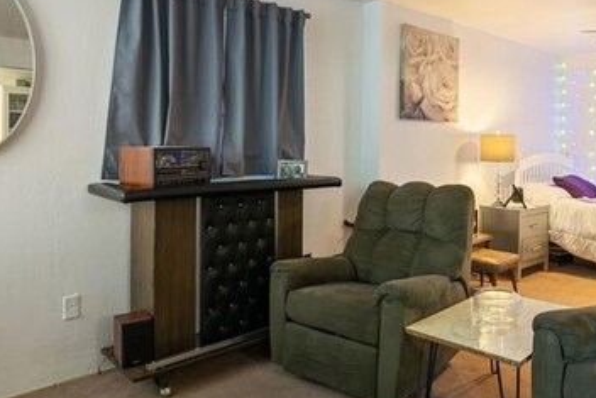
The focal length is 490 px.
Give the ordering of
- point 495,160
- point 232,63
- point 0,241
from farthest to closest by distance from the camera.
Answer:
point 495,160
point 232,63
point 0,241

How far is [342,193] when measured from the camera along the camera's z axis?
3.98 meters

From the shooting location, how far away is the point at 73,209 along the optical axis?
9.41 ft

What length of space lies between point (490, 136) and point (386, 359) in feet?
9.49

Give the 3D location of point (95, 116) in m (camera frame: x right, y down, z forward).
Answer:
(-1.09, -0.47, 2.88)

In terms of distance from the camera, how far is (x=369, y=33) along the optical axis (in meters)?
3.90

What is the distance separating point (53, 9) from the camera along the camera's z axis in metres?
2.70

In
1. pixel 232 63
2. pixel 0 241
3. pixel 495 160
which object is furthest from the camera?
pixel 495 160

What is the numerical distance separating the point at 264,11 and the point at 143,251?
1743mm

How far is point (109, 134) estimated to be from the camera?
289 centimetres

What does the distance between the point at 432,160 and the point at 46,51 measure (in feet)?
10.1

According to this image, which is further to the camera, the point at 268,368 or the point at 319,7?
the point at 319,7

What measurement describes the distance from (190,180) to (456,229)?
152 cm

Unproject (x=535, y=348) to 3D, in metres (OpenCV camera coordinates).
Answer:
(0.95, 0.59, 1.89)

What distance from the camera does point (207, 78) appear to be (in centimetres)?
312

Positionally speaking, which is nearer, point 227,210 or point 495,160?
point 227,210

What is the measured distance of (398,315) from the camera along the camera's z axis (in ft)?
7.73

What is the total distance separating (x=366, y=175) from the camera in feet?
13.2

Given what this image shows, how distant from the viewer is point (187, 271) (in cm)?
281

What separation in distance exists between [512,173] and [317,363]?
3.54 m

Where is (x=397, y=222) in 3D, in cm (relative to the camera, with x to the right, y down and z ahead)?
(64, 14, 307)

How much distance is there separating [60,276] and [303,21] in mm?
2222

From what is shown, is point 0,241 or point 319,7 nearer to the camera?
point 0,241
